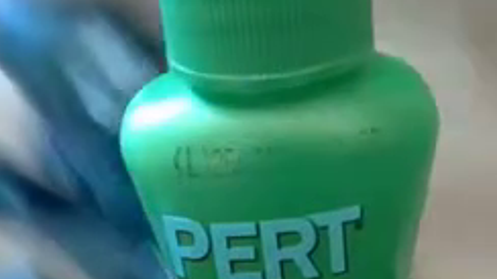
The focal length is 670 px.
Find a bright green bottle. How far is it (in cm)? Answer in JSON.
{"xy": [284, 125], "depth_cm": 6.4}
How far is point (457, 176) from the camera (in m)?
0.210
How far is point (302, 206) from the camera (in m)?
0.067
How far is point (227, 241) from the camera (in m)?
0.070
